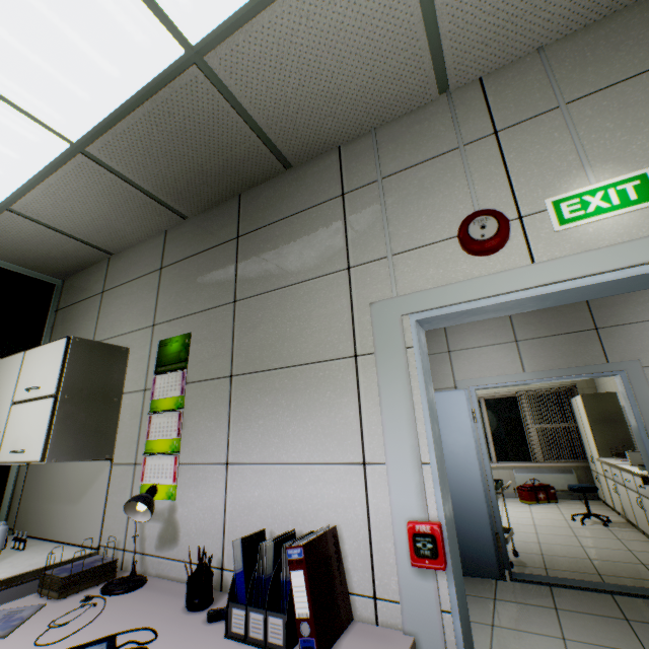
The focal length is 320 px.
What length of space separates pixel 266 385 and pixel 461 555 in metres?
3.50

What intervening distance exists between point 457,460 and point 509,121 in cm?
365

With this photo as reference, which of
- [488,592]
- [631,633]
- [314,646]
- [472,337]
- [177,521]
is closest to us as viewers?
[314,646]

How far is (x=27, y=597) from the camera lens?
5.41 ft

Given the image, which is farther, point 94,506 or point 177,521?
point 94,506

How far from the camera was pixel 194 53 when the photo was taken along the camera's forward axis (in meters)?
1.53

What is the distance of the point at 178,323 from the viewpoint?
7.65 feet

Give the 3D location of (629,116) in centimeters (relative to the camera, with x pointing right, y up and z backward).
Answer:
(123, 84, -131)

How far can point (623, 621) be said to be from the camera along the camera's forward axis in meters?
2.71

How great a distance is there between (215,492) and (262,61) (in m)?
2.22

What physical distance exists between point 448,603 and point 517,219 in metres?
1.53

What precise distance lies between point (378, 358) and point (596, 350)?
11.8 feet

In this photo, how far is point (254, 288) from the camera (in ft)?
6.77

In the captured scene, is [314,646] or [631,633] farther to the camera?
[631,633]

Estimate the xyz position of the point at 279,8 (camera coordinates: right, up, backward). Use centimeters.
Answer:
(-19, 134, -137)

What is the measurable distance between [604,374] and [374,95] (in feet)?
12.6

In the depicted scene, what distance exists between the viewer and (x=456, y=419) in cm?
409

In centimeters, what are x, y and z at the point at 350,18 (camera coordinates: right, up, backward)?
(11, 134, -142)

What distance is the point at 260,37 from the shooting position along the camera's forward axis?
4.81 feet

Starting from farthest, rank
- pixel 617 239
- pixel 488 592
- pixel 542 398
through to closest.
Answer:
pixel 542 398, pixel 488 592, pixel 617 239

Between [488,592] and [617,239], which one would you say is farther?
[488,592]

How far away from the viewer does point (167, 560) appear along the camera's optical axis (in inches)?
71.6

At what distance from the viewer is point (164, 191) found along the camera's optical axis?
2.33 meters
